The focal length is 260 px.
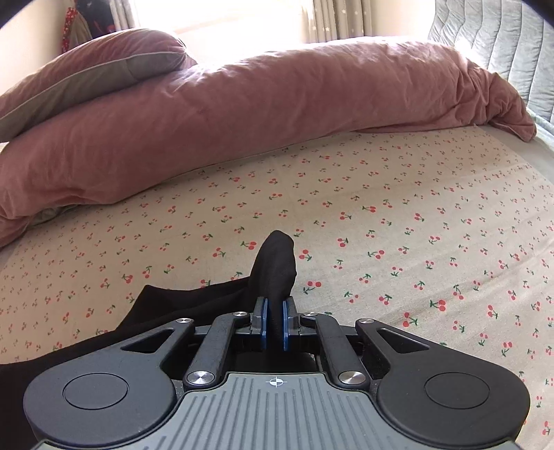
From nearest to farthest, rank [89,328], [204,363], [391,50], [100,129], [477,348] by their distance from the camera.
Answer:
[204,363]
[477,348]
[89,328]
[100,129]
[391,50]

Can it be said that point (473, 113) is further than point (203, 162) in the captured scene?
Yes

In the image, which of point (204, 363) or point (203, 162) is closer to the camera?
point (204, 363)

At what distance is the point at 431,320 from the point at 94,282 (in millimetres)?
379

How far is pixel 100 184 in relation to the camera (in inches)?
13.76

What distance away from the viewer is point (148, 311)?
21.9cm

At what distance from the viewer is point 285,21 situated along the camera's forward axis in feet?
5.071

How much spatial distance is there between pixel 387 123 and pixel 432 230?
0.291 metres

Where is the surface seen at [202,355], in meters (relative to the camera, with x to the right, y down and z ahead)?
(-0.023, 0.035, 0.071)

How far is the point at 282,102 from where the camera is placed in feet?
1.207

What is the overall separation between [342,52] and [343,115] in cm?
14.0

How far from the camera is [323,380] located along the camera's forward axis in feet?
0.201

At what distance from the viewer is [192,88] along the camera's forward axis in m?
0.338

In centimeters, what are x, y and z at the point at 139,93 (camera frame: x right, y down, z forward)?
(-23.3, -24.6, 34.1)

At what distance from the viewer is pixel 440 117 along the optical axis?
47.8cm

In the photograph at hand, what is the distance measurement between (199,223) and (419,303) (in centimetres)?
26.9

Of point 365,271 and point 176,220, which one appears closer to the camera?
point 365,271

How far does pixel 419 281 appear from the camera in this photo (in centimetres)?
22.6

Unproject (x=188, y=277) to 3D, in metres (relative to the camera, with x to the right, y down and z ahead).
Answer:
(-0.094, 0.040, 0.262)

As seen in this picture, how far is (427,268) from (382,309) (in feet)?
0.239

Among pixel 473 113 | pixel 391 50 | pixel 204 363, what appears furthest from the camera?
pixel 473 113

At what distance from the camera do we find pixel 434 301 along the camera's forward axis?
0.208 metres

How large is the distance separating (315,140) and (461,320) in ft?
1.275
